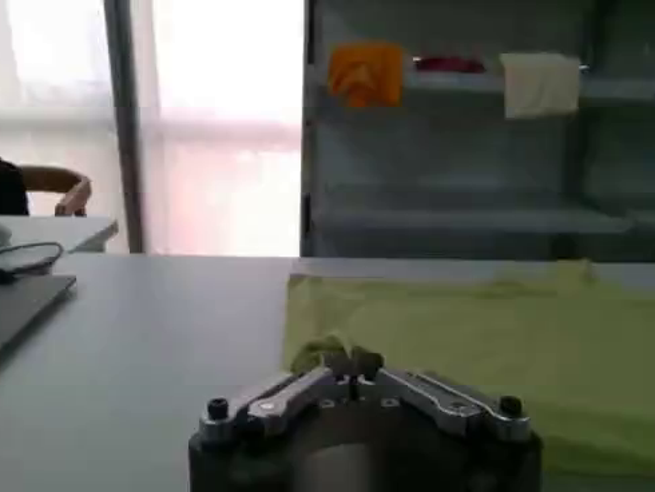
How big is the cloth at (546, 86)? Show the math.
Physical span ≈ 19.3 cm
Opposite edges: (505, 86), (579, 86)
Apparent span = 579 − 505 = 74 px
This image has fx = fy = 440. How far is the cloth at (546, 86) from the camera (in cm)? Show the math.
Depth = focal length × physical span / apparent span = 440 × 19.3 / 74 = 114.8 cm
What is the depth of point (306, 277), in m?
0.564
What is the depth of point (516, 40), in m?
1.444
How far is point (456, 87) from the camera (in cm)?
112.1
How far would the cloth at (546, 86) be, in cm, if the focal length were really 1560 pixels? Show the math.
Depth = focal length × physical span / apparent span = 1560 × 19.3 / 74 = 406.9 cm
